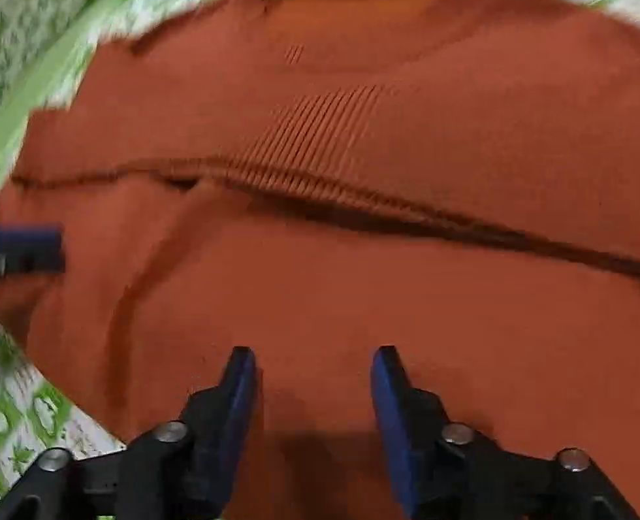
Which is the far one, pixel [413, 213] or pixel [218, 254]? Answer in a sentence.
I'd go with pixel [218, 254].

Which is nearest the camera out of pixel [71, 307] and pixel [381, 488]? Answer in a sentence.
The nearer one is pixel [381, 488].

Tell me which of pixel [2, 245] and pixel [557, 339] sits nearer to the lens. Answer in a sentence.
Pixel [557, 339] is nearer the lens.

Please report the distance between the lens and pixel [277, 460]. (Unit: mm) Tell me briefly.
About 141 millimeters.

